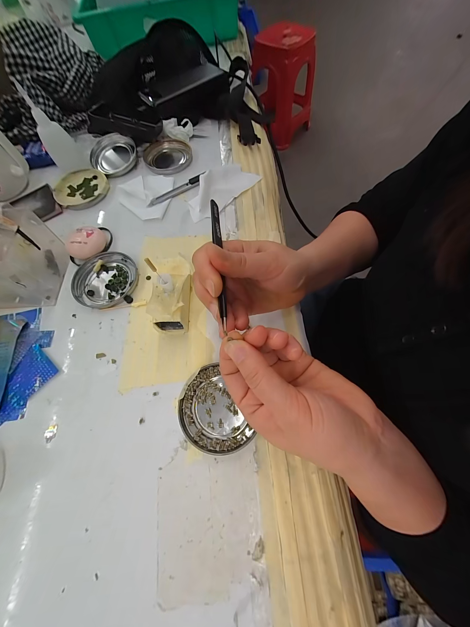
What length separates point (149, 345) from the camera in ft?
0.824

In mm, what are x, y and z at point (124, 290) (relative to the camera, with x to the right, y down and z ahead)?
(-137, -29, 280)

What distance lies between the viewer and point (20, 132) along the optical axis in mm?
388

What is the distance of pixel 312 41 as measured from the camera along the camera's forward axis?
1320 mm

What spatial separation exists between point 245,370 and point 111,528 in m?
0.183

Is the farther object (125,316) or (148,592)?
(125,316)

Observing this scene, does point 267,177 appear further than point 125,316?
Yes

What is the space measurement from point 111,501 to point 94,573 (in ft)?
0.150

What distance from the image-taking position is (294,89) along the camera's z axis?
1.533 meters

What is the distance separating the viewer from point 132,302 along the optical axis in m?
0.272

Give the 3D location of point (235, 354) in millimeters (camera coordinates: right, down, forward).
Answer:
(0, 27, 150)

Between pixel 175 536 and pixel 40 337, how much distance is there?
24.5 cm

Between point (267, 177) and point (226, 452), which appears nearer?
point (226, 452)

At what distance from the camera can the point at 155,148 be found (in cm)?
38.5

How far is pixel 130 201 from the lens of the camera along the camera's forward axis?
336 millimetres

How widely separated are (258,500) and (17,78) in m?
0.682

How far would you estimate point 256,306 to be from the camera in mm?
223

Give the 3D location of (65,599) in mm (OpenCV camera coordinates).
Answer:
(-130, 219, 173)

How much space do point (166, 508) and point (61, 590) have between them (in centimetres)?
9.2

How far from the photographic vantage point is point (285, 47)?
129.3cm

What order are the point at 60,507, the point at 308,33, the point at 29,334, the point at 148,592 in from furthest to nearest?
1. the point at 308,33
2. the point at 29,334
3. the point at 60,507
4. the point at 148,592

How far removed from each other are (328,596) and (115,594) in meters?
0.161

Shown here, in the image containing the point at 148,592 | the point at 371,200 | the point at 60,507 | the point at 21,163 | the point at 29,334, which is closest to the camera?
the point at 148,592
